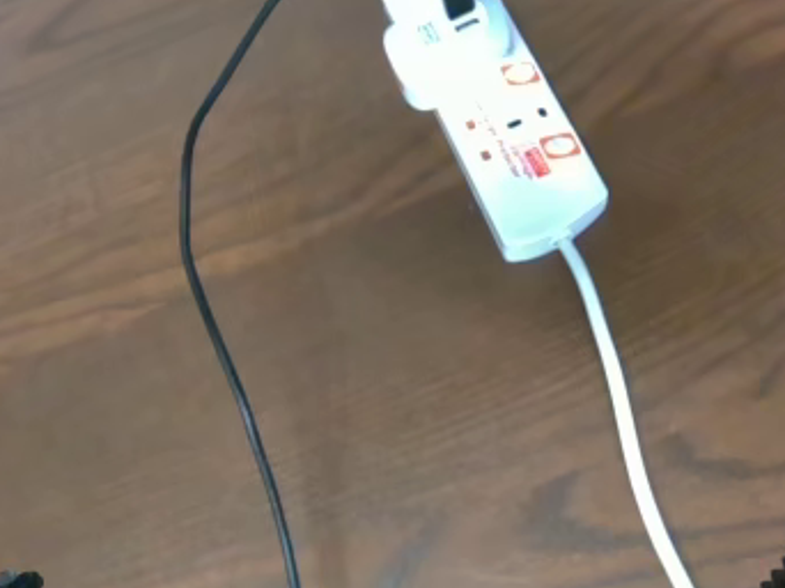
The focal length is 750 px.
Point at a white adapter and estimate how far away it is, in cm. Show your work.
Pixel: (467, 67)
Endpoints: (444, 129), (543, 71)
Size in pixels = √((543 − 444)² + (129 − 71)²) = 115 px
Physical size ≈ 6.7 cm
Distance = focal length × physical size / size in pixels = 750 × 6.7 / 115 = 43.7 cm
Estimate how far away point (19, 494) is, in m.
0.44
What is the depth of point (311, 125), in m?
0.48
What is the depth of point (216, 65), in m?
0.51
